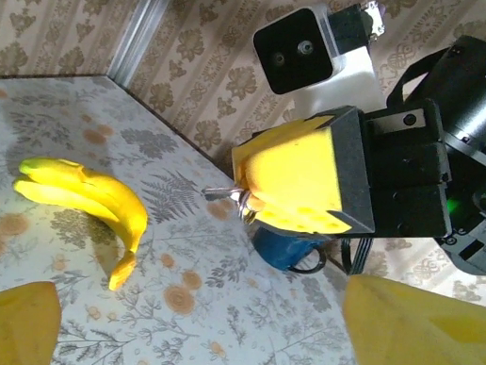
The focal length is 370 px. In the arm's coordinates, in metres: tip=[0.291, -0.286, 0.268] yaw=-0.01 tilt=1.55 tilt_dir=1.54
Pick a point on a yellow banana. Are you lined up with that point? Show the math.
Yellow banana: pixel (91, 205)
Going straight down, the gripper lands: below the image
Offset right in the image ≈ -0.029 m
Offset up in the image ≈ 0.295 m
Image right, in the arm's axes = (cos(yaw), sin(yaw)) = (cos(-0.01), sin(-0.01)) = (1.000, -0.010)
Image up, in the arm's axes = (-sin(yaw), cos(yaw)) = (0.010, 1.000)
Move = offset right × image right + offset up × image up = -0.029 × (1.000, -0.010) + 0.295 × (0.010, 1.000) = (-0.026, 0.295) m
Goal = tip + move = (0.291, -0.286) + (-0.026, 0.295) = (0.265, 0.009) m
Distance to move = √((-0.026)² + 0.295²) = 0.296 m
Lined up (within 0.02 m)? 0.296 ≥ 0.02, so no
